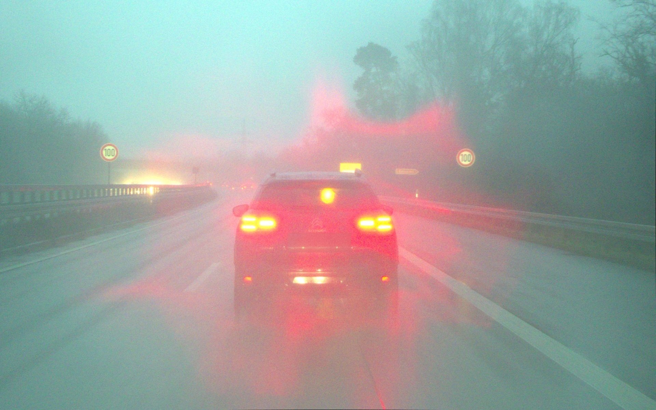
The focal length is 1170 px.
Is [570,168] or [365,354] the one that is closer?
[365,354]

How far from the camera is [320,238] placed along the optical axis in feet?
37.7

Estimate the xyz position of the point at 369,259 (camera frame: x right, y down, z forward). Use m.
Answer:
(0.43, 0.57, 11.55)

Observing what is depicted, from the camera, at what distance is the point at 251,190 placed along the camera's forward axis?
11.6m

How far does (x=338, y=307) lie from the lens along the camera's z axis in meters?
11.4

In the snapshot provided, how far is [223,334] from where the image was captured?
1163cm

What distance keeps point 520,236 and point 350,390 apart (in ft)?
121

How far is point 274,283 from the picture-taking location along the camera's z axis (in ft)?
37.9

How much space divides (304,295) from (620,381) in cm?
346

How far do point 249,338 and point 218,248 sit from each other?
94 cm

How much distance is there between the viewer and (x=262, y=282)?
1156cm

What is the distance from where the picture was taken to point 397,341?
1145cm

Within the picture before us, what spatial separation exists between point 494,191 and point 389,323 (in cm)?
3684

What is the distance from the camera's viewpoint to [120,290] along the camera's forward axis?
4755cm

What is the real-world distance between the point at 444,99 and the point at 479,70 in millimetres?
1837

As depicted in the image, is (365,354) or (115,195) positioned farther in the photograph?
(115,195)

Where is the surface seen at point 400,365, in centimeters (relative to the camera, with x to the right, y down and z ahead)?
(73, 160, 1142)

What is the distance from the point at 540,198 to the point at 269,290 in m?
37.2

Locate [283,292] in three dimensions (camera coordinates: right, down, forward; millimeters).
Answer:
(-414, 889, 11472)

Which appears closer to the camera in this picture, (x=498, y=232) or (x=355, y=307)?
(x=355, y=307)

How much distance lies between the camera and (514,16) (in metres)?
47.1
